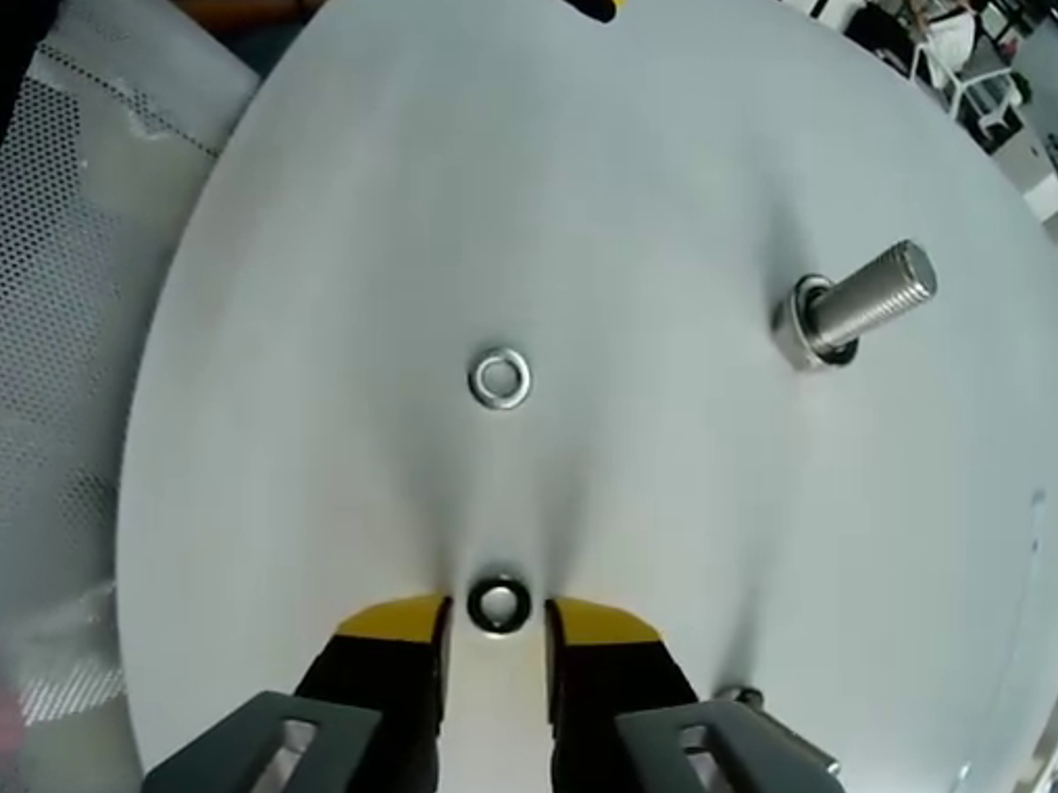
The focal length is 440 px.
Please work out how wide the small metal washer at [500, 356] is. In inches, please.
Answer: 0.7
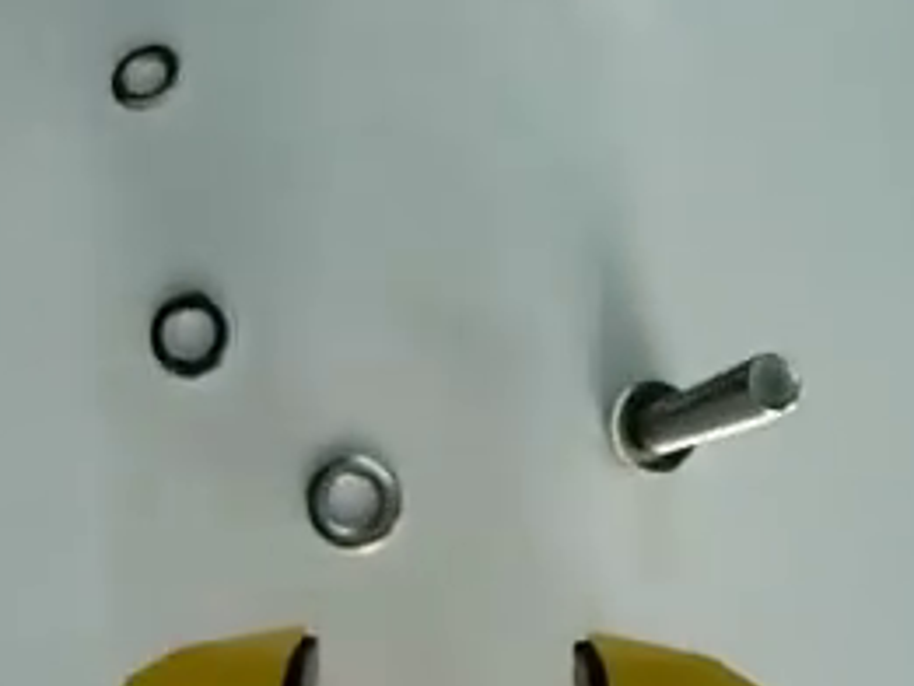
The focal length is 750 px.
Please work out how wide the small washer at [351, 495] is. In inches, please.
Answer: 0.7
